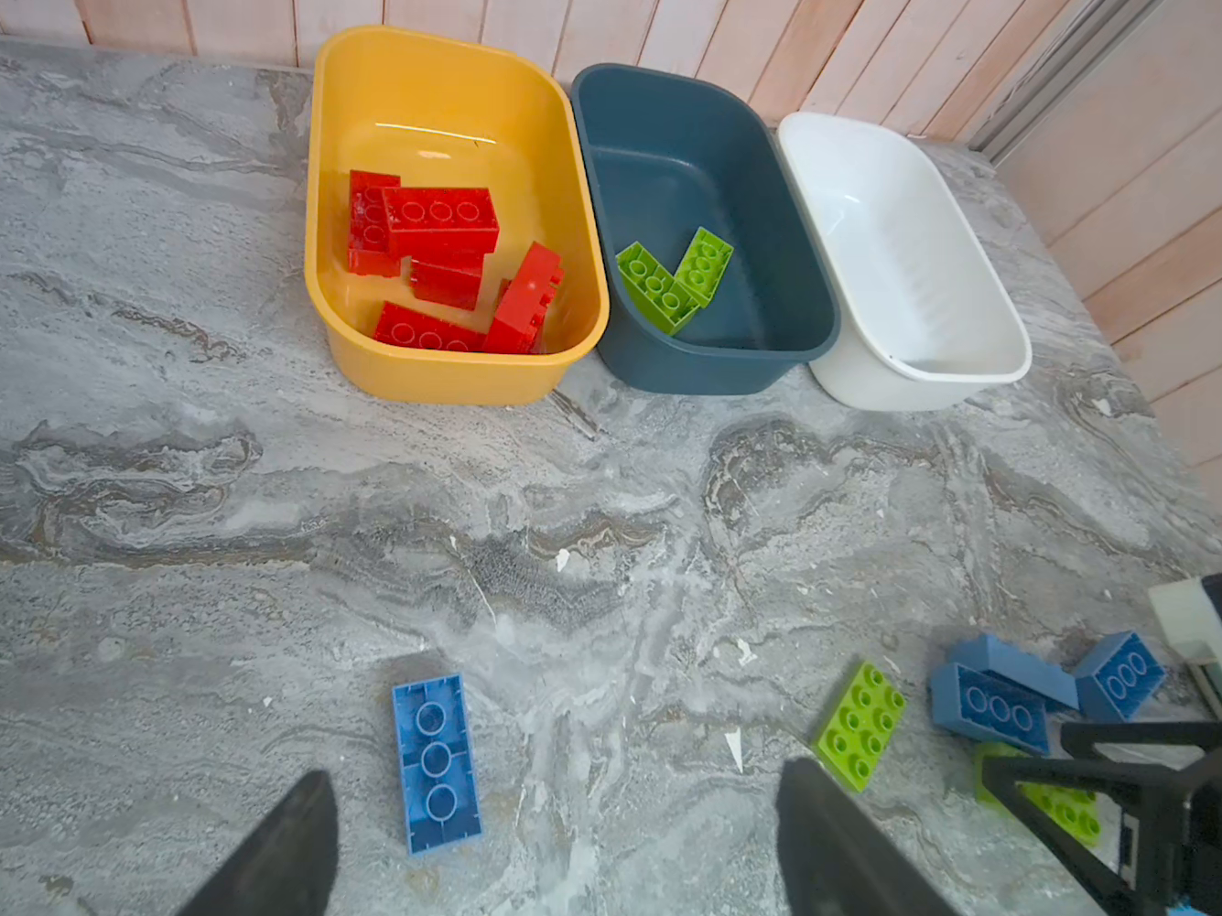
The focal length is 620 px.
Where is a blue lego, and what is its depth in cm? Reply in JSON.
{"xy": [438, 779], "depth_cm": 27.1}
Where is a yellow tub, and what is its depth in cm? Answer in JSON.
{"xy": [438, 112], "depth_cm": 44.5}
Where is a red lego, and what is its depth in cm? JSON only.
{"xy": [524, 306], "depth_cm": 34.5}
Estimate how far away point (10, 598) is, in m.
0.269
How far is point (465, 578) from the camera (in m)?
0.328
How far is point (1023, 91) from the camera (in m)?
0.686
